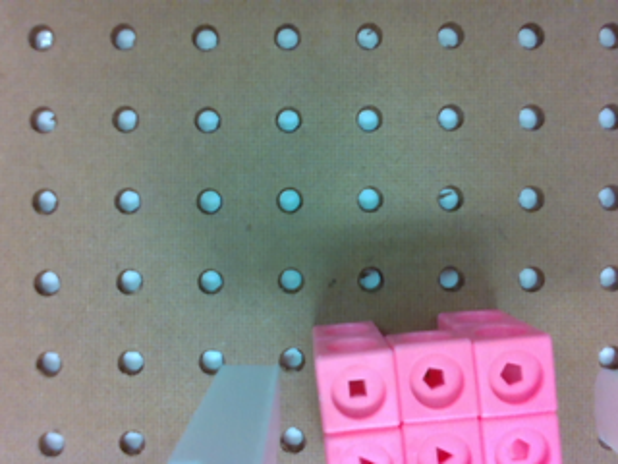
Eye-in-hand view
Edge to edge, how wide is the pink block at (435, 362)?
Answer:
0.02 m
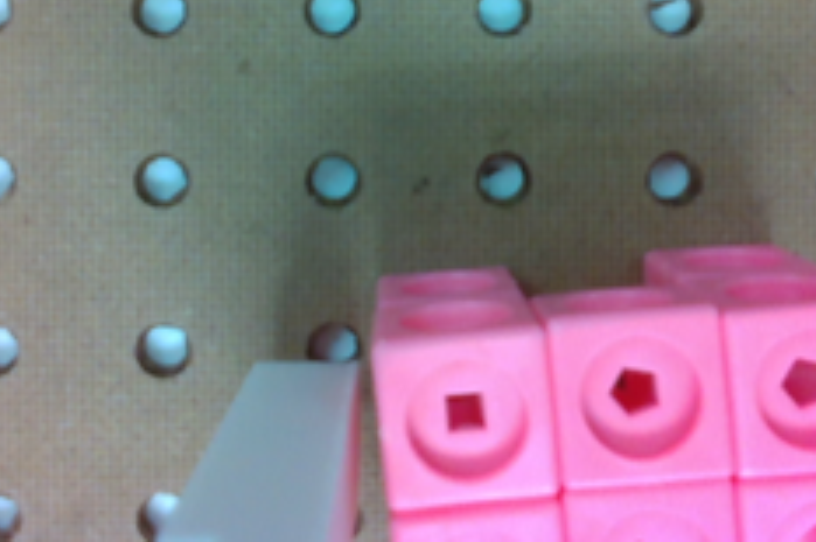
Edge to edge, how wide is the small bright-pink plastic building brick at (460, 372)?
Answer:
0.02 m
